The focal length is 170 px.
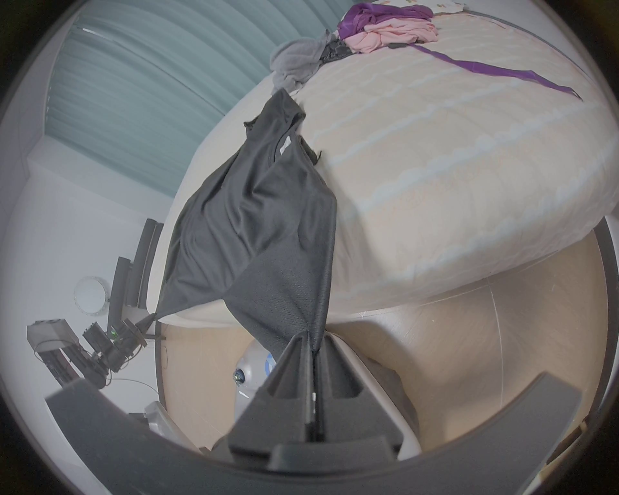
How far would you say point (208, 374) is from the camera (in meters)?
0.906

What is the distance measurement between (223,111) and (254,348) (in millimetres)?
1915

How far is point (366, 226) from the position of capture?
0.140m

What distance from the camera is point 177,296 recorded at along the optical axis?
329 mm

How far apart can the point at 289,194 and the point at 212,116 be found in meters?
1.862

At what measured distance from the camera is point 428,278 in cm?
13.6

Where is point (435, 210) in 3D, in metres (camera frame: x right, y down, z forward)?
(0.099, -0.030, 0.111)

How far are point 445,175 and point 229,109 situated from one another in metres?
1.897

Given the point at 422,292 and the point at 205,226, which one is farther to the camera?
the point at 205,226

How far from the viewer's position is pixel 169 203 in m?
2.050

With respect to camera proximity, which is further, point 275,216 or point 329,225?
point 275,216

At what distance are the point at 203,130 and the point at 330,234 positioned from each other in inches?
81.15

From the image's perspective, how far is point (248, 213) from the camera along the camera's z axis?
0.235 metres

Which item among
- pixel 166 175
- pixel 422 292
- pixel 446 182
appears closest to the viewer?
pixel 446 182

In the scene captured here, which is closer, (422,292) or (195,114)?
(422,292)

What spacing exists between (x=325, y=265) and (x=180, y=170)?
253.5 centimetres

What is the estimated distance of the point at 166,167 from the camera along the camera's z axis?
5.236 feet

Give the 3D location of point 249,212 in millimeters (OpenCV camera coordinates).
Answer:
(-89, -53, 237)

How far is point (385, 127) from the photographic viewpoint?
0.515ft

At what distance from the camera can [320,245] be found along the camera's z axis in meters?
0.133

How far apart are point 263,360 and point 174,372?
2052 mm

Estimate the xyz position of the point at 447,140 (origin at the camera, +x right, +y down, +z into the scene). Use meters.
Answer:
(0.131, -0.102, 0.111)

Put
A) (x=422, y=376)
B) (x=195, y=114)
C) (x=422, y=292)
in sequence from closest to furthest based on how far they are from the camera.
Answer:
(x=422, y=292) → (x=422, y=376) → (x=195, y=114)
